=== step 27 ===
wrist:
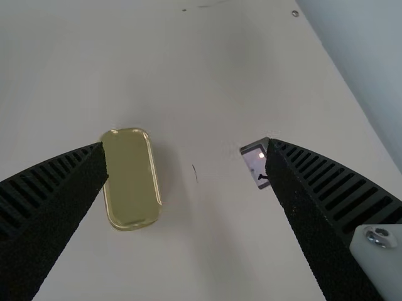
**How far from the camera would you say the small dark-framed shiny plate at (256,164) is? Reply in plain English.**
Maybe 33.1 cm.

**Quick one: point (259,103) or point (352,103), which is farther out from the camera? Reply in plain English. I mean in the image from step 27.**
It would be point (352,103).

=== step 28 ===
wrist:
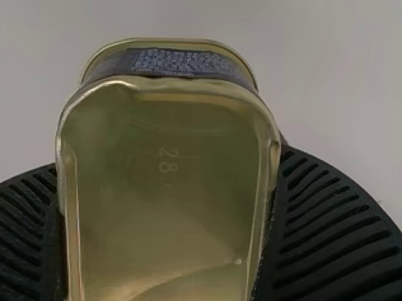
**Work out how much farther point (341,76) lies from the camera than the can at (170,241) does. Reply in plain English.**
It's 24.7 cm deeper.

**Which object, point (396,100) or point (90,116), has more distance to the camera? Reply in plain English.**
The farther one is point (396,100).

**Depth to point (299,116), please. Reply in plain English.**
Its depth is about 33.5 cm.

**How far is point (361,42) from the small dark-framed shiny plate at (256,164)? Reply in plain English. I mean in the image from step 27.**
Roughly 30.4 cm in a straight line.

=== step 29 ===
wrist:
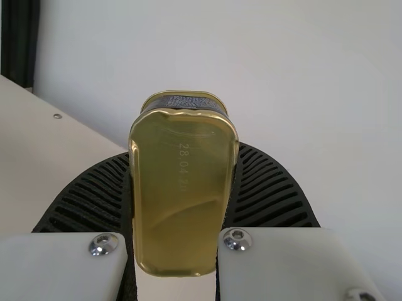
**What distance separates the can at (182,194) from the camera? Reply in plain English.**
10.5 cm, roughly.

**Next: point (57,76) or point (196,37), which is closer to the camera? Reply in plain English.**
Should be point (196,37).

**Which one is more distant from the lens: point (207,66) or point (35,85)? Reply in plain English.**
I'd go with point (35,85).

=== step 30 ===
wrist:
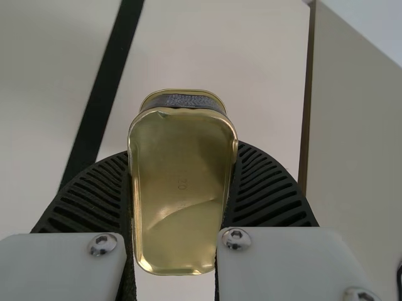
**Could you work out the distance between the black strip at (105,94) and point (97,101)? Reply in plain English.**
~1.2 cm

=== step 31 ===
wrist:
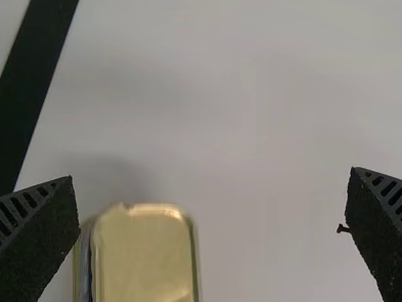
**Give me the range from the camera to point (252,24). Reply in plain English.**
I'd estimate 30.7 cm.

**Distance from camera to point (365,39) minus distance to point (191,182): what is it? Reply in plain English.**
Around 9.9 cm, I think.

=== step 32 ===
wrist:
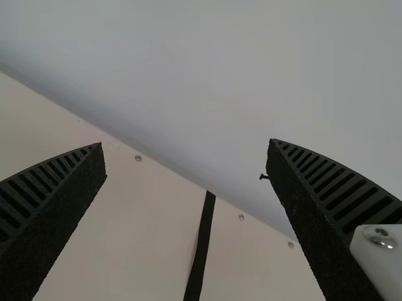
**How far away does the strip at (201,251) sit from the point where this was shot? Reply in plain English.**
Depth: 42.3 cm.

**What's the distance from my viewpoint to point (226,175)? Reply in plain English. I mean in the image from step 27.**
Approximately 31.5 cm.

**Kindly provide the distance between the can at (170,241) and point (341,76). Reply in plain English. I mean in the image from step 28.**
Roughly 27.7 cm in a straight line.

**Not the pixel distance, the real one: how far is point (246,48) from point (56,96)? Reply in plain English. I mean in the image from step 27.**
Around 28.0 cm.

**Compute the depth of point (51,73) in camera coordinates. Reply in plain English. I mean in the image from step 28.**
Maybe 29.9 cm.

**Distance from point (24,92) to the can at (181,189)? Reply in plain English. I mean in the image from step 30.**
21.3 cm

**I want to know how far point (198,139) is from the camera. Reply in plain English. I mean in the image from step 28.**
The depth is 10.0 cm.

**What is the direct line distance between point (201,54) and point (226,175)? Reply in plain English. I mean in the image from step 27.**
Estimated: 18.1 cm.

